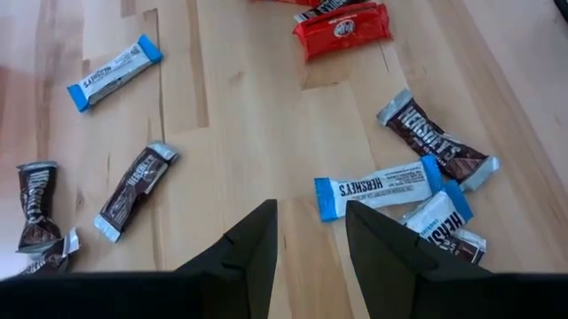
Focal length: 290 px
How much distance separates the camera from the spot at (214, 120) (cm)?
26.1cm.

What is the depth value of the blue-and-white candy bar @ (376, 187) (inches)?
The camera is 8.2in from the blue-and-white candy bar @ (376, 187).

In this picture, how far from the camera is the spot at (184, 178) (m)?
I'd say 0.249m.

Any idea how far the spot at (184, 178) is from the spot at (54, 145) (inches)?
Roughly 5.7in in a straight line.

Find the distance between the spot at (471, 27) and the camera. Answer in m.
Depth: 0.253m.

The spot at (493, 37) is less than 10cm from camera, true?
no

